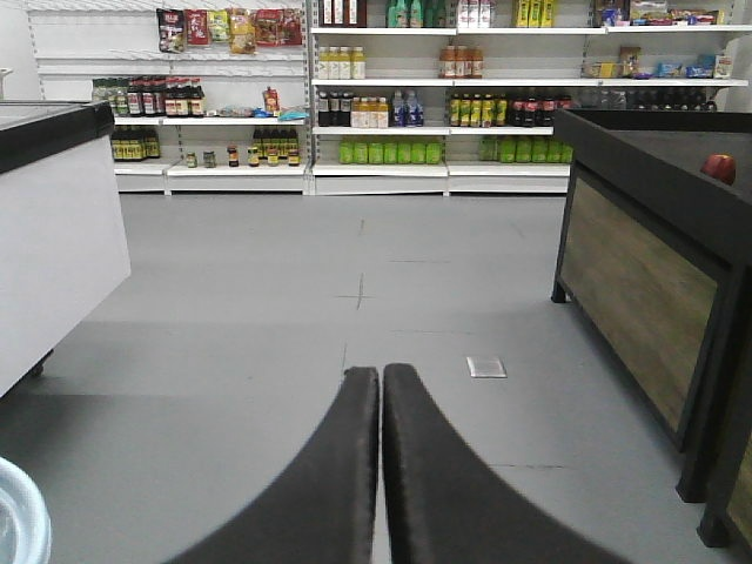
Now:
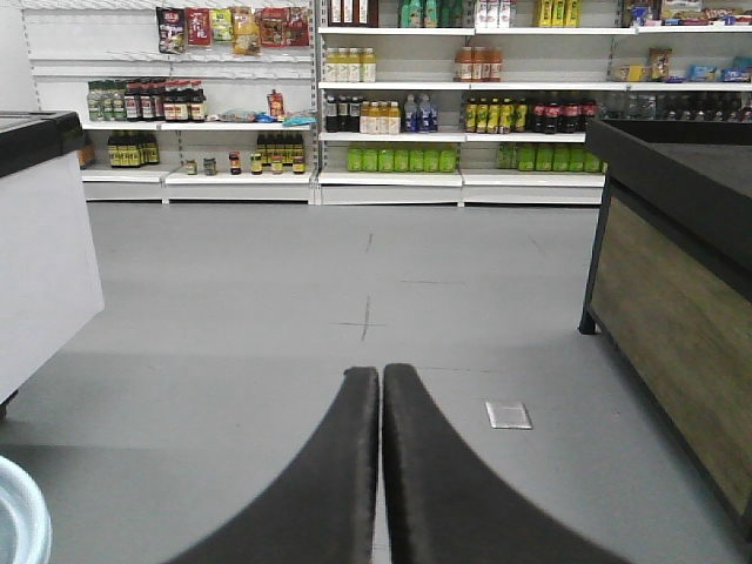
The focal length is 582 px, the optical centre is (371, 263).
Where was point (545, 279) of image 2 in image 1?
[523, 257]
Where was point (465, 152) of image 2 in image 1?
[450, 144]
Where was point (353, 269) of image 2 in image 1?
[346, 251]
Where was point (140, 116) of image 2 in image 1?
[142, 112]
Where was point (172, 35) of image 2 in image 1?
[172, 35]
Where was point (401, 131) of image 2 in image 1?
[389, 125]
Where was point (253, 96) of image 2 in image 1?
[249, 93]
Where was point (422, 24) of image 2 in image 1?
[408, 24]
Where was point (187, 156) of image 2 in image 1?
[187, 150]
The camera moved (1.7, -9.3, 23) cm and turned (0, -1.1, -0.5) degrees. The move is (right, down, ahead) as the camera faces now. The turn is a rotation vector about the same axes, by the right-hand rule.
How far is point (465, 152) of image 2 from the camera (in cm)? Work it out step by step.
In image 1: (450, 144)
Lens distortion: small
With the camera's turn undone = (450, 144) rotated by (0, 1.1, 0.5) degrees = (462, 144)
Parallax in y = 144 - 152 = -8 px, too small to triangulate
Estimated depth ≈ 387.2 cm
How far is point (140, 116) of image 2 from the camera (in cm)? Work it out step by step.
In image 1: (142, 112)
Lens distortion: small
With the camera's turn undone = (142, 112) rotated by (0, 1.1, 0.5) degrees = (156, 111)
Parallax in x = 156 - 140 = 16 px
Pixels from centre = 156 - 371 = -215 px
Depth = (focal length * move right - pixels from centre * move ahead) / parallax = (582 * 1.7 - (-215) * 23) / 16 = (989.4 - (-4945)) / 16 = 5934.4 / 16 = 370.9 cm
